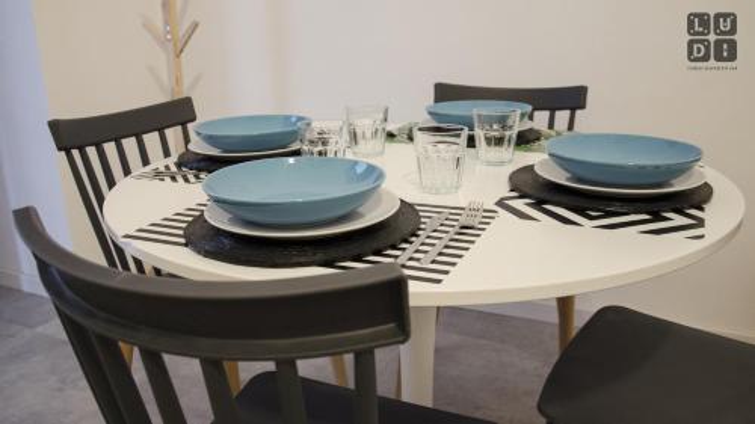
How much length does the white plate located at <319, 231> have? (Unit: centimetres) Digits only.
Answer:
24
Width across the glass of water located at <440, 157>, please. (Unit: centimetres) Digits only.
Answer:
7
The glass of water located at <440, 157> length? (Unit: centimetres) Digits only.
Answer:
10
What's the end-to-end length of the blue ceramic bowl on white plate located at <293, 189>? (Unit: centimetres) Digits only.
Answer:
24
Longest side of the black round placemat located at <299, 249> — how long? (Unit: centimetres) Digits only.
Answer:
27
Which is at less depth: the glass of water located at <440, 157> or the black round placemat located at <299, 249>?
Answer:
black round placemat
